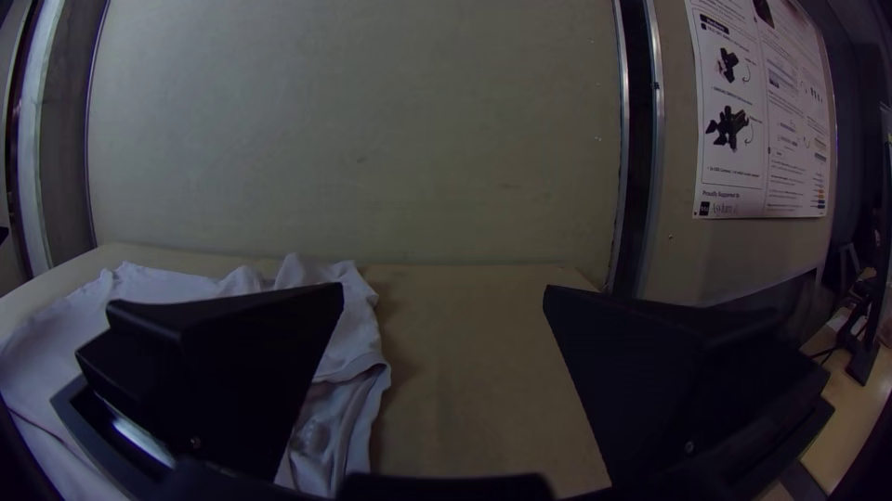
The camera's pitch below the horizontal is 19°.
